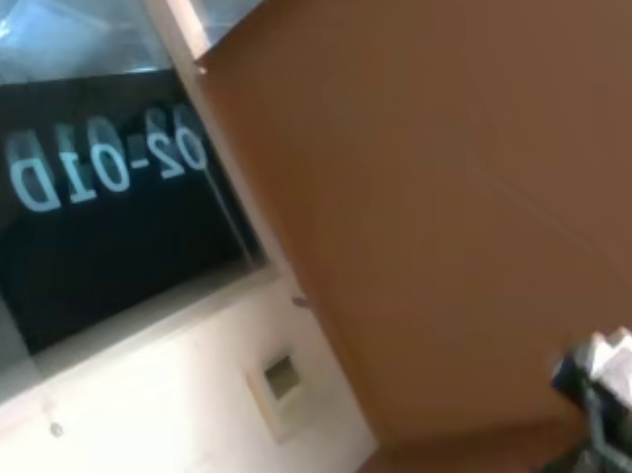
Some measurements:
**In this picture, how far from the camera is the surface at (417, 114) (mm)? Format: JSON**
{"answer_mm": 993}

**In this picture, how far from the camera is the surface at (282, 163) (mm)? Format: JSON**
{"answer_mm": 1120}

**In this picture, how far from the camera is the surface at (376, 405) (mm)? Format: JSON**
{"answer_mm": 1156}

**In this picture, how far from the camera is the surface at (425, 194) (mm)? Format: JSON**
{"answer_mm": 1020}

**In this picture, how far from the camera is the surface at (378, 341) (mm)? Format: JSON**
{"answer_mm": 1120}

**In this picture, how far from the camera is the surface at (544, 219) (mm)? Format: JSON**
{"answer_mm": 953}

